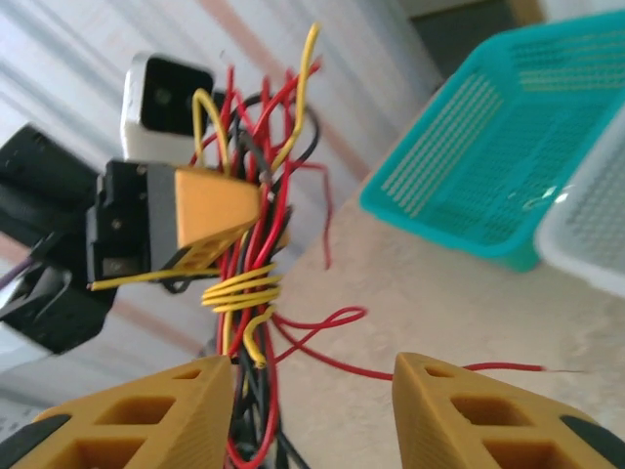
Approach-axis distance from fingertips to the white basket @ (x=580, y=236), please. Use inches. Just the number.
=> 10
State the lateral offset of the white basket with respect to the gripper tips. Use inches.
=> right by 10
